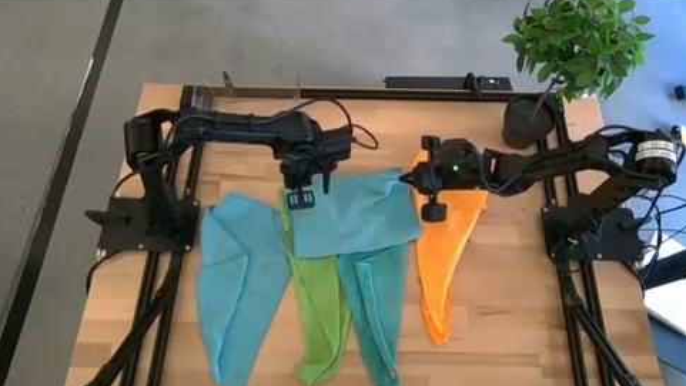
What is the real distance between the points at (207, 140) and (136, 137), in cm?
10.4
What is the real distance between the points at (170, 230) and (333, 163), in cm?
37.1
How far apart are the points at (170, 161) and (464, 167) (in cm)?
51.6
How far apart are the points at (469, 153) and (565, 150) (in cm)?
16.3
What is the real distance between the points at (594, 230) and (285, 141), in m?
0.634
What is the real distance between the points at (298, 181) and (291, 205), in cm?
5.6
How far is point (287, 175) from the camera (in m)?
0.951
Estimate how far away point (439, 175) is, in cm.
93.4
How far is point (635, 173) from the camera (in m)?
0.684
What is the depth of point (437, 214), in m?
0.971
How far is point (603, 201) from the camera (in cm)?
82.7
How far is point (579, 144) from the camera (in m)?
0.743
